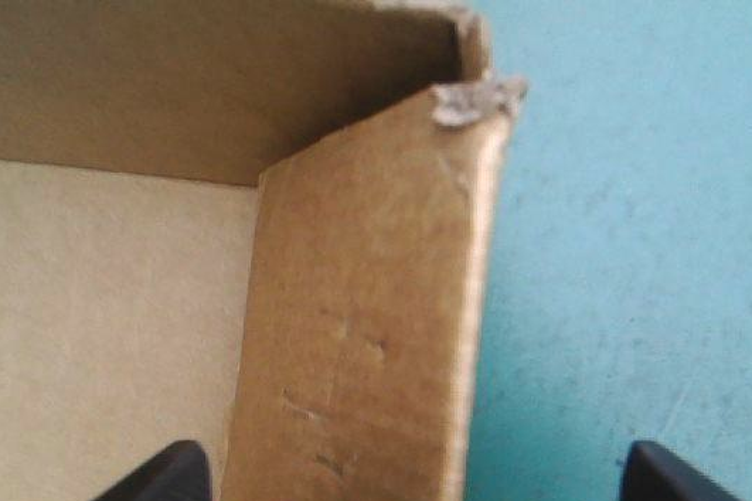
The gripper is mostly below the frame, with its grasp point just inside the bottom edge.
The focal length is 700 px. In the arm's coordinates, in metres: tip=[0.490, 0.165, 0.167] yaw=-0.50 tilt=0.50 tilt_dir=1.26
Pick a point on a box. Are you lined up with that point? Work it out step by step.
Box: at (224, 201)
Where the gripper would land: (435, 455)
Offset right in the picture ≈ -0.065 m
Offset up in the picture ≈ 0.075 m
Picture right, in the arm's axes = (cos(yaw), sin(yaw)) = (cos(-0.50), sin(-0.50)) = (0.878, -0.479)
Picture up, in the arm's axes = (-sin(yaw), cos(yaw)) = (0.479, 0.878)
Move = offset right × picture right + offset up × picture up = -0.065 × (0.878, -0.479) + 0.075 × (0.479, 0.878) = (-0.021, 0.097) m
Target = tip + move = (0.490, 0.165) + (-0.021, 0.097) = (0.469, 0.262) m
Length of the move = √((-0.021)² + 0.097²) = 0.099 m
Lined up (within 0.02 m)? 0.099 ≥ 0.02, so no
